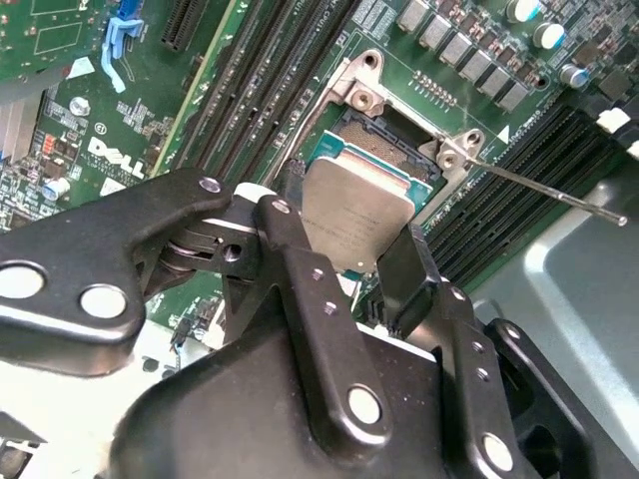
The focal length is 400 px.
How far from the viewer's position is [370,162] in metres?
0.15

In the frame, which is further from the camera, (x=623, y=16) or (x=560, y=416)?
(x=623, y=16)

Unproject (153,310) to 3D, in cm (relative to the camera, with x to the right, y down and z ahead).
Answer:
(-9.8, 4.4, 23.4)

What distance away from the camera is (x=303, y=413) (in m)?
0.06

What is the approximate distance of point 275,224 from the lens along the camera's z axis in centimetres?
10.0

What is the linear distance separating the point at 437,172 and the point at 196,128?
0.349ft

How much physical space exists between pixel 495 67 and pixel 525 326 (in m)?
0.11

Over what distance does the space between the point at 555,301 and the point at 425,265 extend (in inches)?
3.50

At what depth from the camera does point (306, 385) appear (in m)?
0.07

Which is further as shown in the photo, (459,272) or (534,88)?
(459,272)

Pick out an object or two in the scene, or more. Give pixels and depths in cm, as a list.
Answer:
- cpu (359, 200): 14.7 cm

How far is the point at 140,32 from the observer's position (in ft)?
0.50

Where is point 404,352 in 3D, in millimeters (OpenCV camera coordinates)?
(19, 26, 88)

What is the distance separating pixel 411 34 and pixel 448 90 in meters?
0.03

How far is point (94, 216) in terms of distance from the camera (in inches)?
2.91

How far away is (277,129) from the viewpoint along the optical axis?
167 mm

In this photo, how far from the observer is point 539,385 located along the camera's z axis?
10.0cm

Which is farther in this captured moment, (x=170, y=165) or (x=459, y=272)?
(x=459, y=272)
